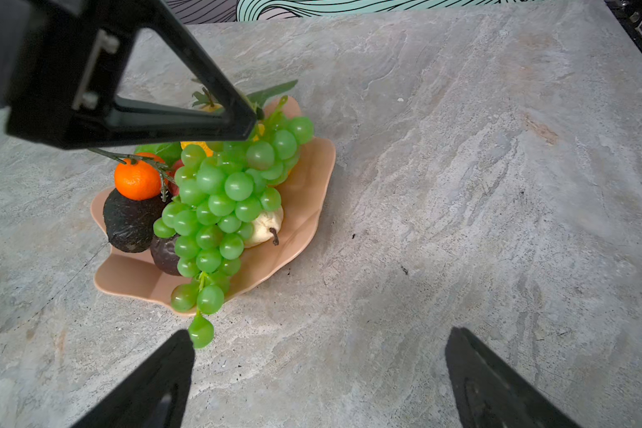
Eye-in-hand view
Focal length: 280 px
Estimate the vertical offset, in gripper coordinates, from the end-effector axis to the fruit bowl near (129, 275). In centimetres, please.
down: 9.5
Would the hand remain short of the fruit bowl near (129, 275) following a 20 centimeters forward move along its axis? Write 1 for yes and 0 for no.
0
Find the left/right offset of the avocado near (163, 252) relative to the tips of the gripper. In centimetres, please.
left: 13.2
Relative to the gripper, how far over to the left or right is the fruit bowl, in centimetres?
left: 16.9
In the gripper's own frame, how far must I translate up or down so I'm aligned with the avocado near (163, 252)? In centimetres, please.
down: 7.0
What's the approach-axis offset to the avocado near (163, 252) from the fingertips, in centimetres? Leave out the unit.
13.0
